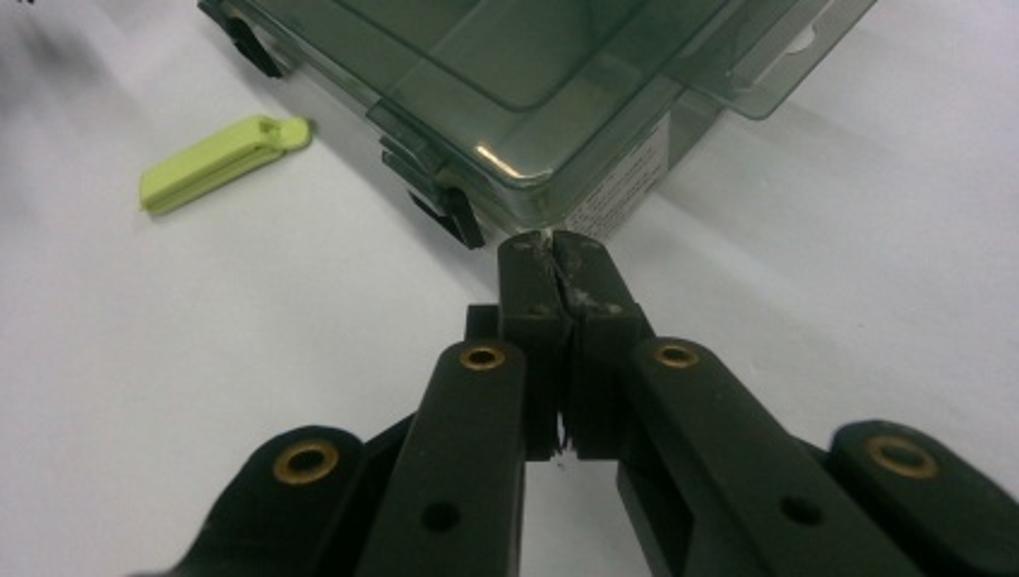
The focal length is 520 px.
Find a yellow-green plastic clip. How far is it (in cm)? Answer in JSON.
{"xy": [253, 140], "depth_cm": 17.3}
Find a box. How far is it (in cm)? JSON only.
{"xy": [539, 102], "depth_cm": 10.6}
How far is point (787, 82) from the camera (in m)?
0.104
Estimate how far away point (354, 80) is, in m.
0.127
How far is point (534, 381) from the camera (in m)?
0.082
